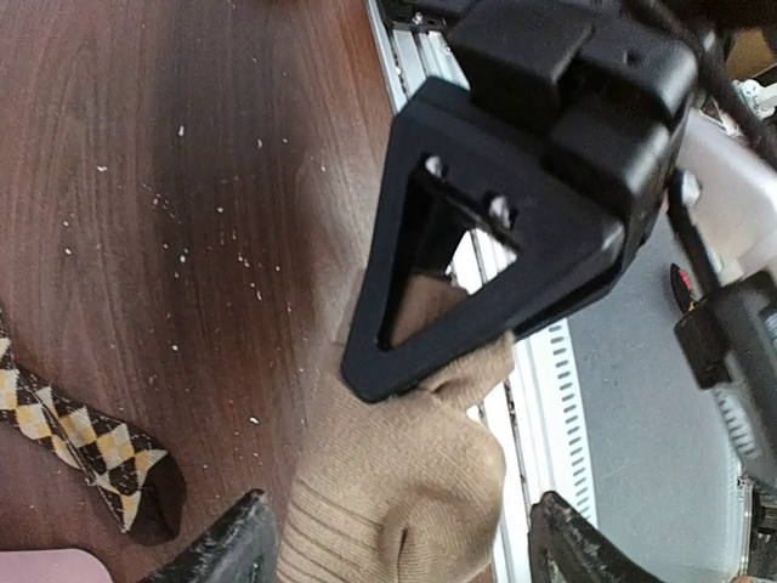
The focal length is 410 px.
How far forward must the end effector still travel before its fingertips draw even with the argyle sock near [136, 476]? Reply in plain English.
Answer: The along-axis distance from the fingertips to the argyle sock near [136, 476] works out to 8.3 centimetres.
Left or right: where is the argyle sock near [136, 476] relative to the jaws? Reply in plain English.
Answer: With the gripper as reference, the argyle sock near [136, 476] sits to the left.
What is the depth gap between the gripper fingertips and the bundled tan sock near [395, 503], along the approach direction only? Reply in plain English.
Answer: The along-axis distance from the fingertips to the bundled tan sock near [395, 503] works out to 0.6 centimetres.
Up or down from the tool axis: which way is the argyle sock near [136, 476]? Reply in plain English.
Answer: In gripper coordinates, pointing straight at the argyle sock near [136, 476] requires the gripper to move down.
